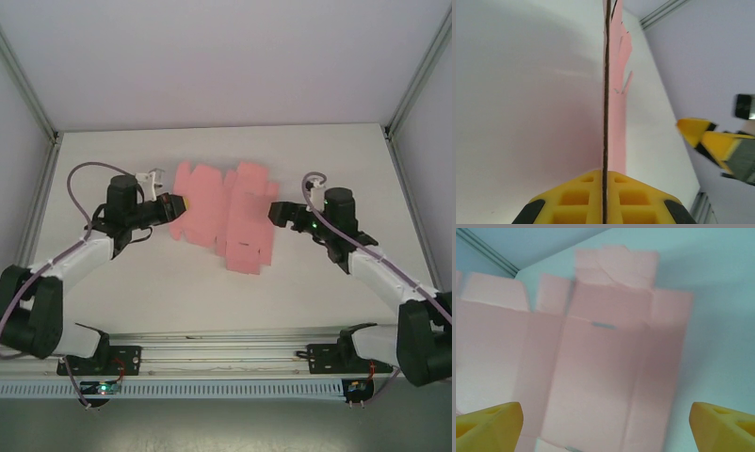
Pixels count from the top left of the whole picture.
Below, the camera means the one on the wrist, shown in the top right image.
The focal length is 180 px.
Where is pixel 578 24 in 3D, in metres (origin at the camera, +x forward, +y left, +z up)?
(0.405, 0.055, 0.196)

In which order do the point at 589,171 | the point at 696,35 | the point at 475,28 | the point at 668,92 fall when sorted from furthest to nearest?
the point at 668,92, the point at 696,35, the point at 589,171, the point at 475,28

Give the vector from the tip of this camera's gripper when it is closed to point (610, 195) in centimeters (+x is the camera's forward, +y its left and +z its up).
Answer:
(-2.6, 0.0, 0.4)

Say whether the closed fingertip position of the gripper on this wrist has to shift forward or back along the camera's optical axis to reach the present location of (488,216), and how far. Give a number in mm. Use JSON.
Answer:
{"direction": "forward", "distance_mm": 89}

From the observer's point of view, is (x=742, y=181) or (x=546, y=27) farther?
(x=546, y=27)

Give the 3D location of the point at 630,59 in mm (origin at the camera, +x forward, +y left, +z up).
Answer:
(552, -80, 160)

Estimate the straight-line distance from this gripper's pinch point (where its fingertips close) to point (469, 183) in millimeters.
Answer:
164

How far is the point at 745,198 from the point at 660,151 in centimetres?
40.1

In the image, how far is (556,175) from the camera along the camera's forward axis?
0.828 feet

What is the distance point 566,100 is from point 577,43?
0.138 m

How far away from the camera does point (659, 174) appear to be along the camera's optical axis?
471 millimetres

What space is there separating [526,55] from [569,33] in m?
0.127

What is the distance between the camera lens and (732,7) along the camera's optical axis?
604 millimetres

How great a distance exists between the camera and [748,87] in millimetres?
597

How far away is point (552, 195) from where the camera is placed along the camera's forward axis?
0.066 m

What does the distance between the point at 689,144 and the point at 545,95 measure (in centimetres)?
63.2

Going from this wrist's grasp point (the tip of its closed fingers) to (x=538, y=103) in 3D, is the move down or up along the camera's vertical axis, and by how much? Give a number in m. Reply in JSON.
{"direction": "up", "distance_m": 0.046}

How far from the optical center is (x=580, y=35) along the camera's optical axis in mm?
394

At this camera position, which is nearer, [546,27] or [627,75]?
[546,27]

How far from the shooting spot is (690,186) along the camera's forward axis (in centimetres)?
60.2

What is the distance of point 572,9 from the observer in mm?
403

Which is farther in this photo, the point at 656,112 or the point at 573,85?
the point at 656,112

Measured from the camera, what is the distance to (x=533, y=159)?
23.5 cm

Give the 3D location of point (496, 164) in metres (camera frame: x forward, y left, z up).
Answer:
(0.201, 0.119, -0.059)

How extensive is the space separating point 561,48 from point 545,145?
0.185 m

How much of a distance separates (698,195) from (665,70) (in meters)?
0.492

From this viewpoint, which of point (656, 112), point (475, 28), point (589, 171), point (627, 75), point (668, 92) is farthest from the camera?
point (668, 92)
